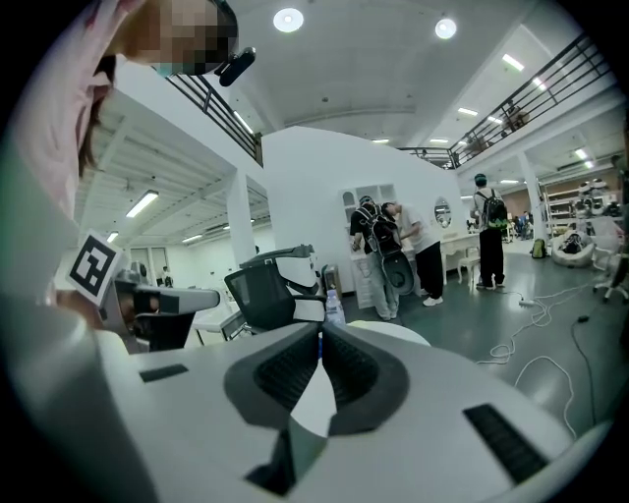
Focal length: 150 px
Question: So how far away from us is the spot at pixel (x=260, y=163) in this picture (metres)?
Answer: It's roughly 2.69 m from the lens.

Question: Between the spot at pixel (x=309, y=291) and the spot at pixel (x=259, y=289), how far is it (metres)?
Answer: They're about 0.47 m apart.

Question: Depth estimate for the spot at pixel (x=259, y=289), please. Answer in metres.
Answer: The depth is 1.03 m.

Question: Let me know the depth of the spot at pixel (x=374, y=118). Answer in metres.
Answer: Looks like 4.57 m.

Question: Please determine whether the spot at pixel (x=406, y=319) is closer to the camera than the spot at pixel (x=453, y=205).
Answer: Yes

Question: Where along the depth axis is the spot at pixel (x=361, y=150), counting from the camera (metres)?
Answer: Depth: 2.44 m.

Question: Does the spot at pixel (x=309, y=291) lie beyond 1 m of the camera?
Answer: Yes

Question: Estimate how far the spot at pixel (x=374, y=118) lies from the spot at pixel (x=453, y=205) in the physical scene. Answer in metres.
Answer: roughly 4.94 m

